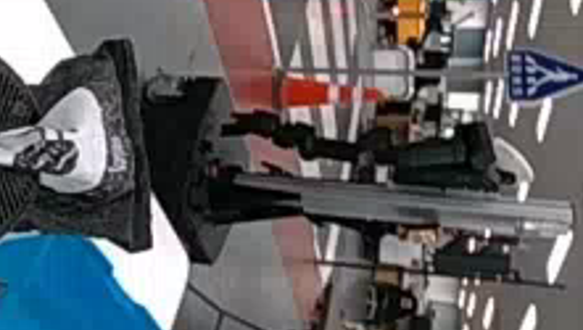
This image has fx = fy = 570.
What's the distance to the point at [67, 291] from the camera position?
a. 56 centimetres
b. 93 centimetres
a

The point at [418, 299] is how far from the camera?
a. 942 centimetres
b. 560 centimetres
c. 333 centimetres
a

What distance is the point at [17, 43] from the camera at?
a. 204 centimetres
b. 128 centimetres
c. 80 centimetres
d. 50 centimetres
d

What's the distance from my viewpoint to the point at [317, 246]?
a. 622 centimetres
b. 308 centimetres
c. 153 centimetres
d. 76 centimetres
a

